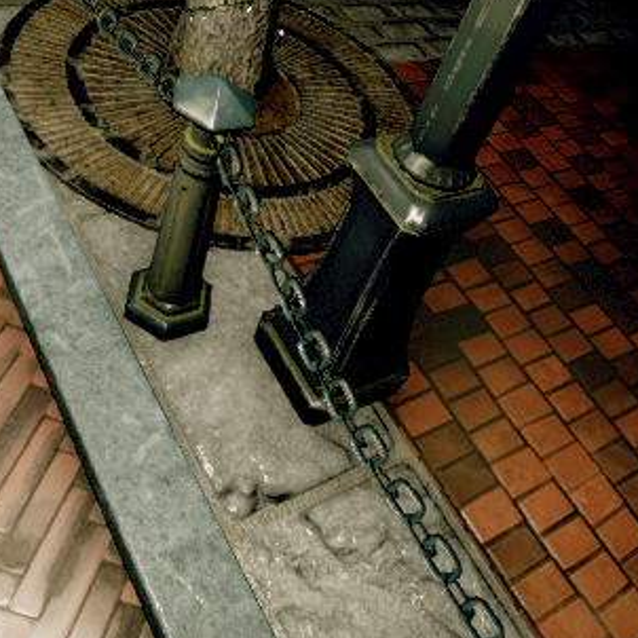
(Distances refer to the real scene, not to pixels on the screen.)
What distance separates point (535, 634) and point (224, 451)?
1.03 m

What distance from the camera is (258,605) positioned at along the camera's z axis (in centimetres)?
172

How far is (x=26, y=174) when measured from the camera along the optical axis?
2357 millimetres

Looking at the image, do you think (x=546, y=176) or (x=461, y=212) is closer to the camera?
(x=461, y=212)

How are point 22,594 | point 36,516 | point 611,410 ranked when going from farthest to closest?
point 611,410, point 36,516, point 22,594

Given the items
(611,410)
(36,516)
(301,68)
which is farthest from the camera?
(301,68)

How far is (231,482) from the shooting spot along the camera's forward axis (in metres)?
1.91

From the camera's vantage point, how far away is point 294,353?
2047 mm

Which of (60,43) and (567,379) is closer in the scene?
(567,379)

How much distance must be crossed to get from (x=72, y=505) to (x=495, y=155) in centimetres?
249

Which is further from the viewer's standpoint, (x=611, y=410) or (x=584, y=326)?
(x=584, y=326)

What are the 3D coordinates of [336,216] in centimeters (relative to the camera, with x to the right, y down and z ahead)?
(7, -41, 268)

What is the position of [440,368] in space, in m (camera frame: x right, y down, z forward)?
(0.44, 0.18, 2.41)

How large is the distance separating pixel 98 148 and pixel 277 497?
1.47 meters

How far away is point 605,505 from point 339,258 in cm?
127

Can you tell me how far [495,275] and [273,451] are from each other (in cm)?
130

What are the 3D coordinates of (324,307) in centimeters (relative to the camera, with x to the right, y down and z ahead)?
(2, -3, 192)

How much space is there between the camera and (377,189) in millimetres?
1551

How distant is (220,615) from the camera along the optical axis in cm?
168

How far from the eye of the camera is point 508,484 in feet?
7.16

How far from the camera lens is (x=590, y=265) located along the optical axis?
3.01 metres

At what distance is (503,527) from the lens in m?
2.09

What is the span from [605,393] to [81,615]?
1.95m
